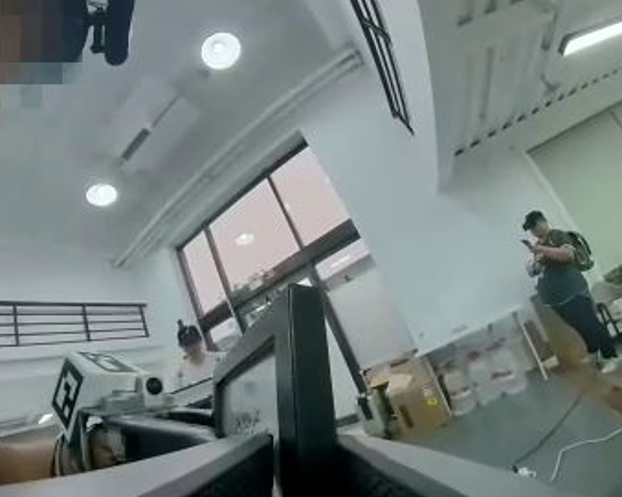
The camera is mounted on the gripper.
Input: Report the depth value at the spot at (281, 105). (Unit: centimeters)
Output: 410.9
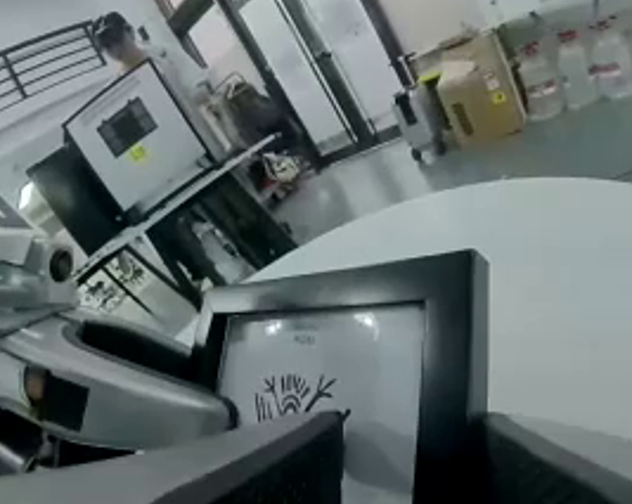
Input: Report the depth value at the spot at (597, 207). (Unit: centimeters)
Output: 18.3
